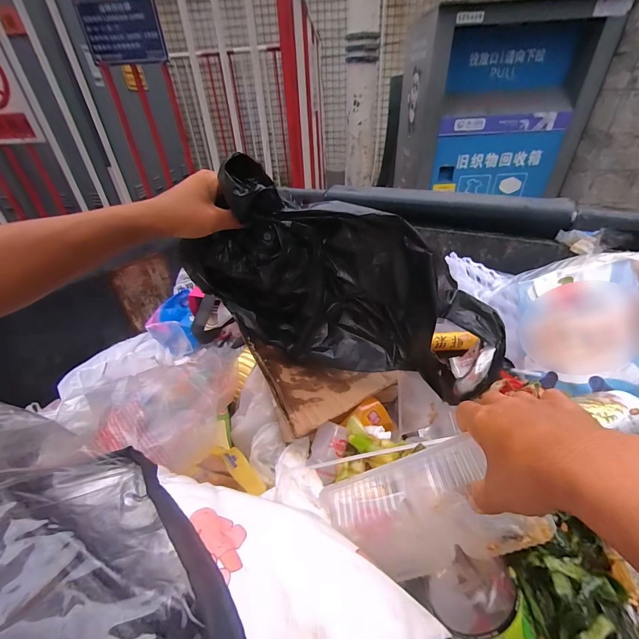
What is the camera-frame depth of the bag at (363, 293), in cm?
36.2
